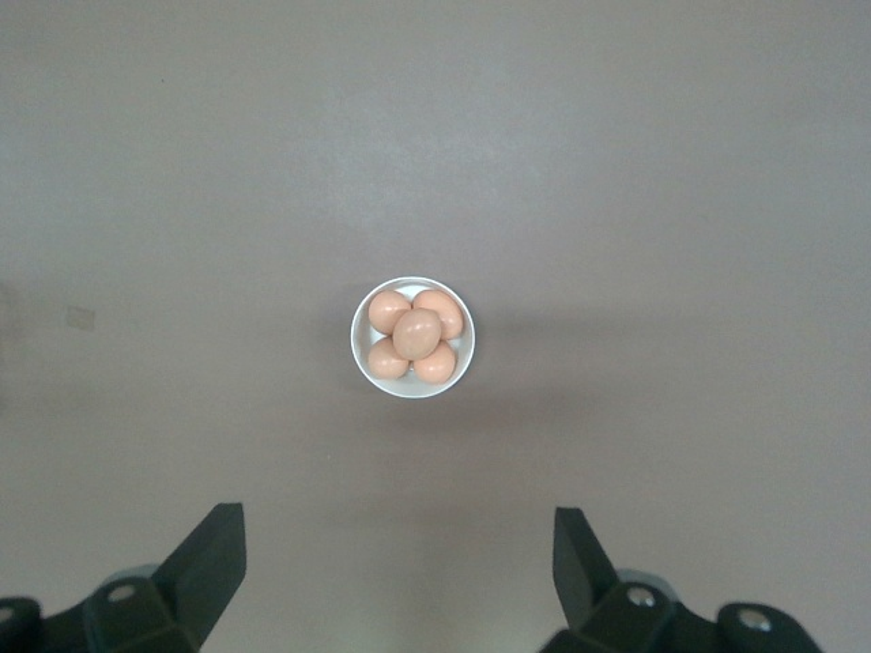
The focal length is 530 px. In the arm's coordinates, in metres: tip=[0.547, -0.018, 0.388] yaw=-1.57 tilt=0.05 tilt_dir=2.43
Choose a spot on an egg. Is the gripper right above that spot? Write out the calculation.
Egg: at (415, 333)
Going straight down, the gripper lands at: (436, 334)
Offset right in the picture ≈ -0.020 m
Offset up in the picture ≈ 0.000 m
Picture right, in the arm's axes = (cos(yaw), sin(yaw)) = (cos(-1.57), sin(-1.57)) = (0.001, -1.000)
Picture up, in the arm's axes = (-sin(yaw), cos(yaw)) = (1.000, 0.001)
Move = offset right × picture right + offset up × picture up = -0.020 × (0.001, -1.000) + 0.000 × (1.000, 0.001) = (0.000, 0.020) m
Target = tip + move = (0.547, -0.018) + (0.000, 0.020) = (0.547, 0.002) m
Length of the move = √(0.000² + 0.020²) = 0.02000 m
Lined up (within 0.02 m)? 0.02000 ≥ 0.02, so no
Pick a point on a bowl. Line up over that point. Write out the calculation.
Bowl: at (410, 387)
Going straight down, the gripper lands at: (436, 334)
Offset right in the picture ≈ -0.028 m
Offset up in the picture ≈ -0.055 m
Picture right, in the arm's axes = (cos(yaw), sin(yaw)) = (cos(-1.57), sin(-1.57)) = (0.001, -1.000)
Picture up, in the arm's axes = (-sin(yaw), cos(yaw)) = (1.000, 0.001)
Move = offset right × picture right + offset up × picture up = -0.028 × (0.001, -1.000) + (-0.055) × (1.000, 0.001) = (-0.055, 0.028) m
Target = tip + move = (0.547, -0.018) + (-0.055, 0.028) = (0.492, 0.010) m
Length of the move = √((-0.055)² + 0.028²) = 0.062 m
Lined up before the move (within 0.02 m)? 0.062 ≥ 0.02, so no
